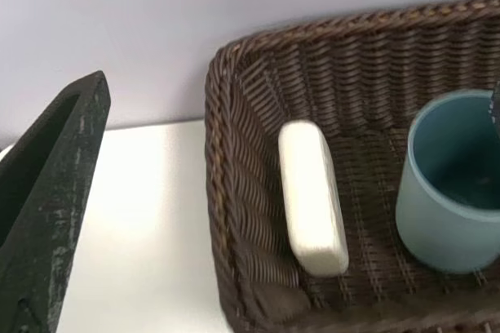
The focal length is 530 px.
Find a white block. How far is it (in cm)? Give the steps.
Position in the image: (311, 200)
Opposite edges: (297, 120), (323, 277)
Apparent span = √((323 − 297)² + (277 − 120)²) = 159 px
Real span ≈ 9.6 cm
Distance from the camera = focal length × real span ÷ apparent span = 530 × 9.6 ÷ 159 = 32.0 cm
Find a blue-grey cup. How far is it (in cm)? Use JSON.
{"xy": [459, 228], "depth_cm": 26.3}
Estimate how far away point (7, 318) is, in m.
0.070
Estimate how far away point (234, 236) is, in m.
0.271
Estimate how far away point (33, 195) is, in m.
0.084
